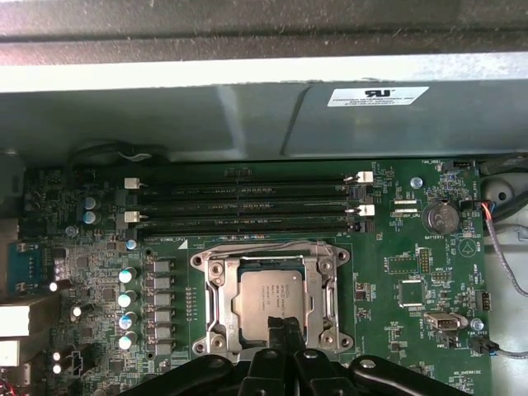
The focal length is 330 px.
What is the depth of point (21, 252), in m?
0.20
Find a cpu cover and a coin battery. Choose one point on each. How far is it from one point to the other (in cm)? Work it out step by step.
Cpu cover: at (218, 299), depth ≈ 20.6 cm
Coin battery: at (440, 217), depth ≈ 21.0 cm
Gap in the image plane ≈ 15.3 cm
Depth gap = 21.0 − 20.6 = 0.4 cm
Total distance = √(gap in the image plane² + depth gap²) = √(15.3² + 0.4²) = 15.3 cm
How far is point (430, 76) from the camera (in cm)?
6.8
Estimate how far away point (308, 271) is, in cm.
20.5
